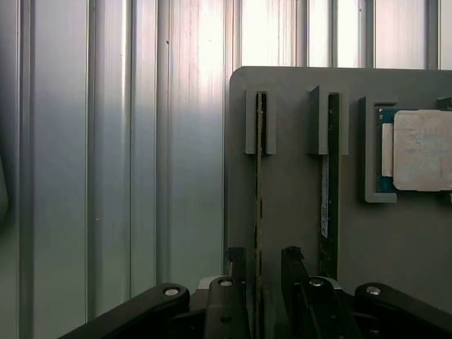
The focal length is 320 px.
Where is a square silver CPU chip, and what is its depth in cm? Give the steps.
Position in the image: (429, 155)
Edge pixels: (431, 110), (431, 190)
Apparent size = 190 − 110 = 80 px
Physical size ≈ 4.3 cm
Depth = focal length × physical size / apparent size = 320 × 4.3 / 80 = 17.2 cm
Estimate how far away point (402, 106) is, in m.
0.184
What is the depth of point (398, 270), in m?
0.183
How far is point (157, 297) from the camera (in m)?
0.091
